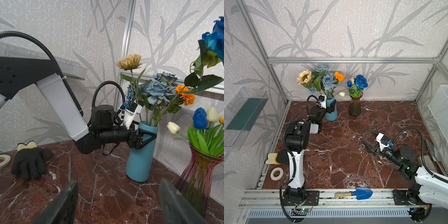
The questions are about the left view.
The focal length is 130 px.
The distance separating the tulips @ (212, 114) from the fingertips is 0.40 meters.
